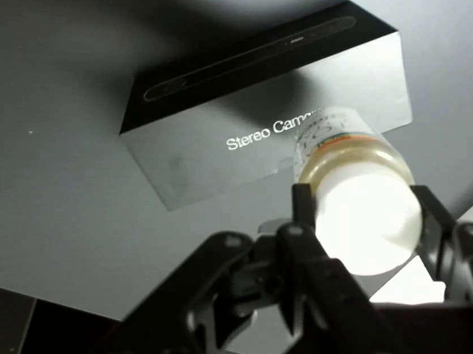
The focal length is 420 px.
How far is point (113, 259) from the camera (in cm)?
46.6
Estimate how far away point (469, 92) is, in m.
0.449
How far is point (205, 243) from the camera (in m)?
0.118
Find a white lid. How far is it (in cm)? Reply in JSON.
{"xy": [369, 209], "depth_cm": 15.0}
